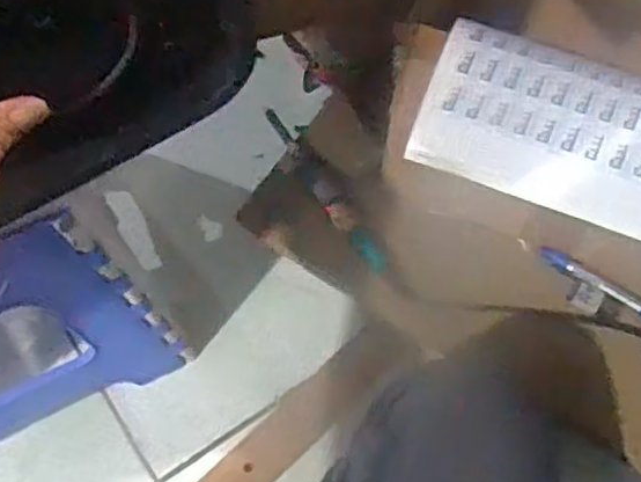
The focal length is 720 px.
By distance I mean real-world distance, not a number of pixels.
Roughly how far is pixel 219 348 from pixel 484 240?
0.844 ft

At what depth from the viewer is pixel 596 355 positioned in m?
0.555

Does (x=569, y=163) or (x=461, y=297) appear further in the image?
(x=461, y=297)

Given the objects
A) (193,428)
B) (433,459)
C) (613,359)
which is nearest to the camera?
(433,459)

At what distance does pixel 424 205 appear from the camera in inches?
23.37

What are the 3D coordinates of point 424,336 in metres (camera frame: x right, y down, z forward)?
(0.086, 0.079, 0.591)

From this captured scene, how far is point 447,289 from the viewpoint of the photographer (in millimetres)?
593

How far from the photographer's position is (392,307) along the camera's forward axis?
0.595 m

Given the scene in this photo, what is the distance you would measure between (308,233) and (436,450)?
0.757 ft

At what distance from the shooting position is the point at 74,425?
2.040 feet

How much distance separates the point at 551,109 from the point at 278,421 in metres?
0.344

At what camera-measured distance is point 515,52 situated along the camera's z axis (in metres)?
0.441

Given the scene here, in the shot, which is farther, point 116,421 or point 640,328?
point 116,421

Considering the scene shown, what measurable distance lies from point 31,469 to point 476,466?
392 mm

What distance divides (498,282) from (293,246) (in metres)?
0.172

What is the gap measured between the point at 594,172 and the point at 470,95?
0.087 m

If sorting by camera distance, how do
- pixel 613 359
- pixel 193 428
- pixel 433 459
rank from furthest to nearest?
pixel 193 428 → pixel 613 359 → pixel 433 459

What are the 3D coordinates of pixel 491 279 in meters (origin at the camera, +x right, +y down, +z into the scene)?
(0.141, 0.032, 0.588)

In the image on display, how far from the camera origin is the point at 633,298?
0.568 metres

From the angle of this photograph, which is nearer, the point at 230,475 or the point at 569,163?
the point at 569,163

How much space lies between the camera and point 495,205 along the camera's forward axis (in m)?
0.587

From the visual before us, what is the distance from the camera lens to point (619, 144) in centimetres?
42.6

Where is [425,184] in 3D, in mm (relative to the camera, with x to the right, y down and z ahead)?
(87, -46, 591)
